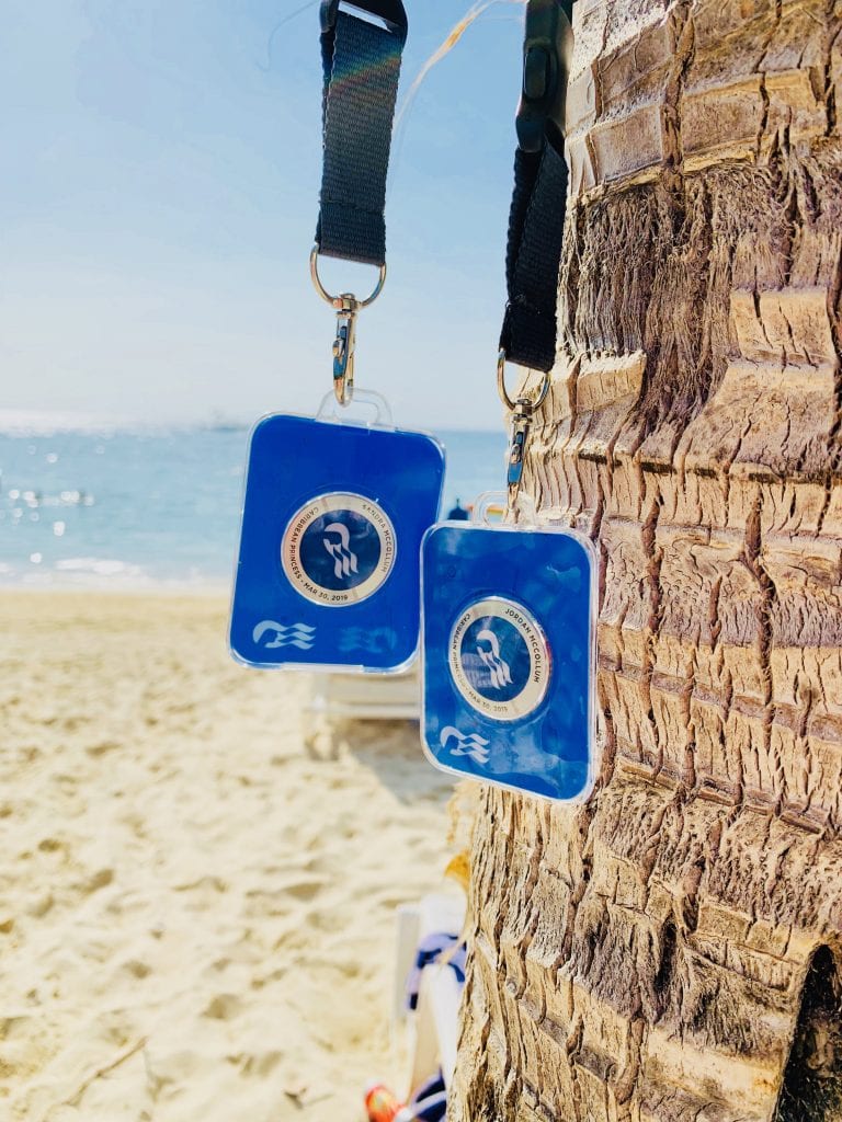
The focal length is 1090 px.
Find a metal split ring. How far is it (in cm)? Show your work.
Pixel: (343, 297)
Opposite edges: (310, 274), (378, 295)
Span in pixels = √((378 − 310)² + (295 − 274)²) = 71 px
Physical span ≈ 2.3 cm
Distance = focal length × physical span / span in pixels = 1090 × 2.3 / 71 = 35.3 cm
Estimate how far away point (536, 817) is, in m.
0.323
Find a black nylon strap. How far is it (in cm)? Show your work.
Pixel: (533, 259)
Opposite edges: (526, 364), (547, 144)
Span in pixels = √((547 − 526)² + (364 − 144)²) = 221 px
Physical span ≈ 6.7 cm
Distance = focal length × physical span / span in pixels = 1090 × 6.7 / 221 = 33.0 cm
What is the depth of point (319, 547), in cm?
34.2
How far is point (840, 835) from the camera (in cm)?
27.7
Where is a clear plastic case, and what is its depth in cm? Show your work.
Pixel: (511, 655)
Opposite edges: (493, 496), (524, 790)
Span in pixels = √((524 − 493)² + (790 − 496)²) = 296 px
Physical span ≈ 8.2 cm
Distance = focal length × physical span / span in pixels = 1090 × 8.2 / 296 = 30.2 cm
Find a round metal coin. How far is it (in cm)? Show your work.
Pixel: (500, 659)
Opposite edges: (482, 599), (516, 719)
Span in pixels = √((516 − 482)² + (719 − 599)²) = 125 px
Physical span ≈ 3.5 cm
Distance = focal length × physical span / span in pixels = 1090 × 3.5 / 125 = 30.5 cm
